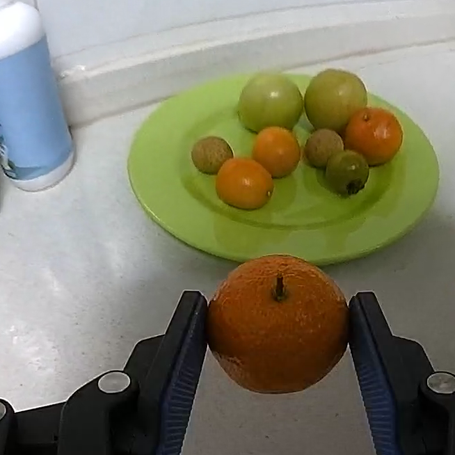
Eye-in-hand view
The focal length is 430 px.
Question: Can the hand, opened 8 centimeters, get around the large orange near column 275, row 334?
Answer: yep

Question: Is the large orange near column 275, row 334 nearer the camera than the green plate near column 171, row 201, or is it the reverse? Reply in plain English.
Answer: In this photo, of the large orange near column 275, row 334 and the green plate near column 171, row 201, the one closer to the camera is the large orange.

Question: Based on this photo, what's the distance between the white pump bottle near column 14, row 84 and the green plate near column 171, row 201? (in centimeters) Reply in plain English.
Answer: Measured point to point, the white pump bottle near column 14, row 84 and the green plate near column 171, row 201 are 12.9 centimeters apart.

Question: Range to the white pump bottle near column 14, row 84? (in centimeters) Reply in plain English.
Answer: Measured from the camera, the white pump bottle near column 14, row 84 is 22.7 centimeters away.

